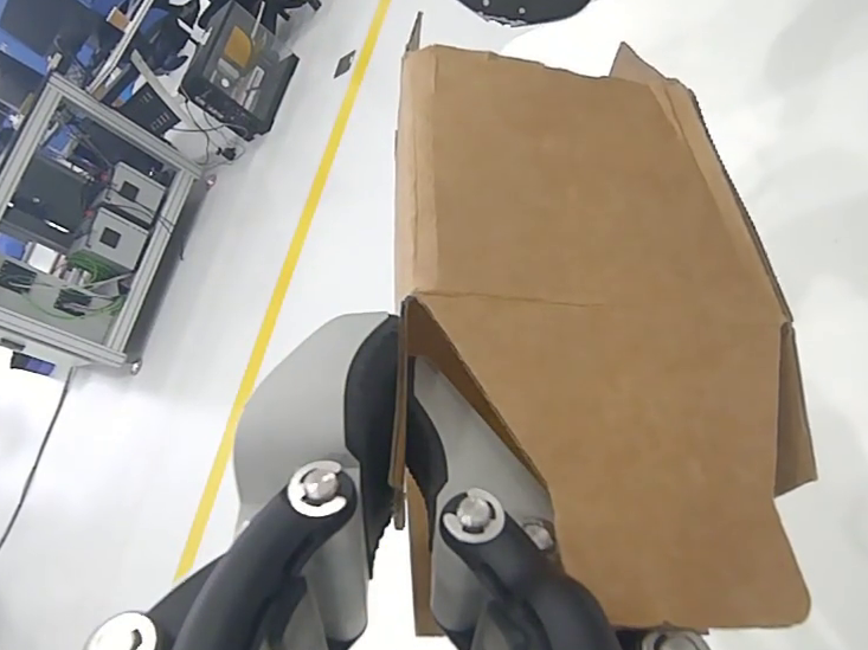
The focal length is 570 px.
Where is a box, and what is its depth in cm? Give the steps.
Position in the image: (582, 266)
Opposite edges: (402, 341), (787, 307)
Size in the image = √((787 - 402)² + (341 - 307)²) = 386 px
Physical size ≈ 8.0 cm
Distance = focal length · physical size / size in the image = 570 · 8.0 / 386 = 11.8 cm
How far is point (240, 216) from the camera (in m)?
2.679
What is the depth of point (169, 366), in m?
2.632
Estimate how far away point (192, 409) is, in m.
2.327
